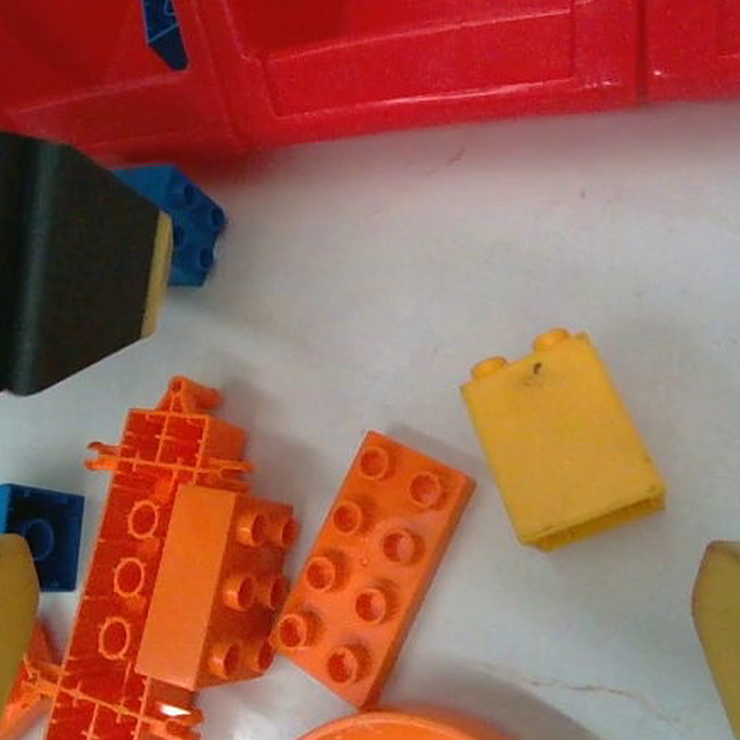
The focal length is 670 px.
* **farther target (the yellow brick seen at x=572, y=468, the orange brick seen at x=361, y=587):** the orange brick
* **the orange brick seen at x=361, y=587 real width:** 0.032 m
* **the orange brick seen at x=361, y=587 measured length:** 0.063 m
